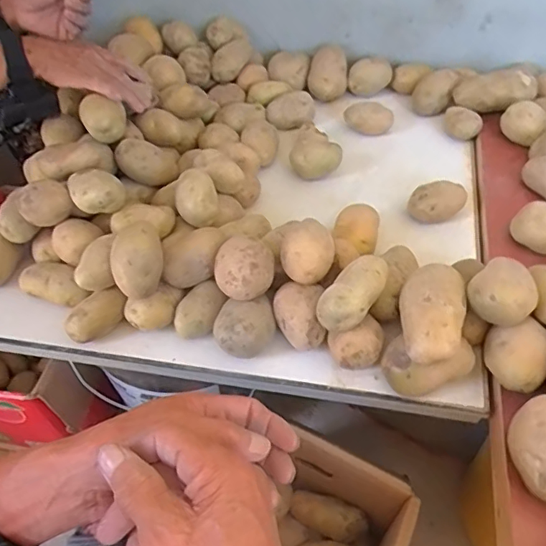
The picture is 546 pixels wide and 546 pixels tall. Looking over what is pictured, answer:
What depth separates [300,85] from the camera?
852mm

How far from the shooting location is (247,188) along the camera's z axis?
2.192 ft

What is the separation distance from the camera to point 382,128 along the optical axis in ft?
2.569

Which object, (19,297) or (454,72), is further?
(454,72)

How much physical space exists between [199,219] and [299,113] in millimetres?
273

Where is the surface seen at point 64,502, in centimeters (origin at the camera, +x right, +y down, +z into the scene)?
(-12.9, 14.2, 31.7)

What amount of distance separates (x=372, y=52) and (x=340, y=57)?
6.9 centimetres

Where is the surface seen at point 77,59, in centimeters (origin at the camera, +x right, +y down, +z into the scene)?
(-24.3, -26.5, 68.3)

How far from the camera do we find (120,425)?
33.1 cm

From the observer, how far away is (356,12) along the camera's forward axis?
32.83 inches

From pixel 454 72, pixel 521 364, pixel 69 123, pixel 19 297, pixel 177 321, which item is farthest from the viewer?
pixel 454 72

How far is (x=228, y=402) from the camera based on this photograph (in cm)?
38.7

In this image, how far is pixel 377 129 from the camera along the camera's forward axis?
0.782 metres

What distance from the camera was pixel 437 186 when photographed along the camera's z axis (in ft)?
2.184

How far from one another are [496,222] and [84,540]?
736mm

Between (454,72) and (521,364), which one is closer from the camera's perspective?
(521,364)

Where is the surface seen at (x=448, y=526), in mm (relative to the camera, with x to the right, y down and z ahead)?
(283, 411, 815)

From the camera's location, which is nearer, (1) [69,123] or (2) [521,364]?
(2) [521,364]

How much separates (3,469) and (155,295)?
0.845ft

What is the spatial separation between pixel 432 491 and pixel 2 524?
2.361ft

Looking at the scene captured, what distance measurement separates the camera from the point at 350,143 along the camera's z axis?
775 mm

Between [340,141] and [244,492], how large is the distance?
59.9 cm

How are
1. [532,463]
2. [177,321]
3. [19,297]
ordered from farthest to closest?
[19,297] → [177,321] → [532,463]
